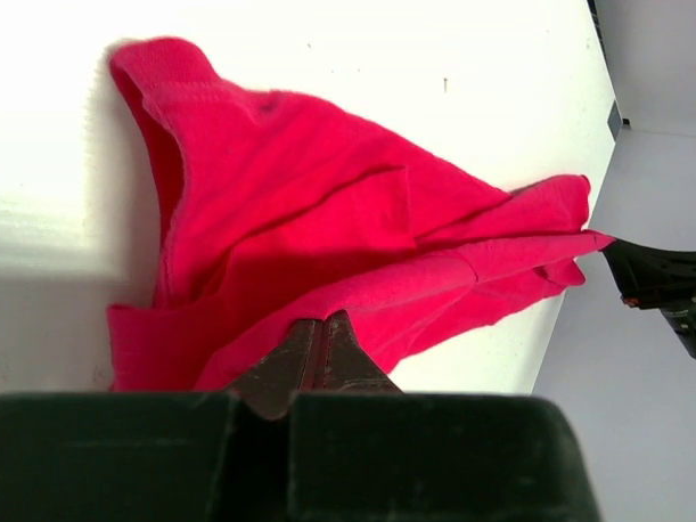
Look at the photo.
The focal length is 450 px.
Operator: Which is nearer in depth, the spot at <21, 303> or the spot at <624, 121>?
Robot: the spot at <21, 303>
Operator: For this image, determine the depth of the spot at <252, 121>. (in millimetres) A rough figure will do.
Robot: It's about 156 millimetres away.
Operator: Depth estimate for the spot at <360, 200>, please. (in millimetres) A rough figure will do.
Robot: Depth: 236 millimetres.
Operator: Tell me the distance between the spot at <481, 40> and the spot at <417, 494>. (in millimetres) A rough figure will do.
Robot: It comes to 347 millimetres.
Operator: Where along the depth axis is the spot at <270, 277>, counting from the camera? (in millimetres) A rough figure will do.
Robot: Estimated at 198 millimetres.
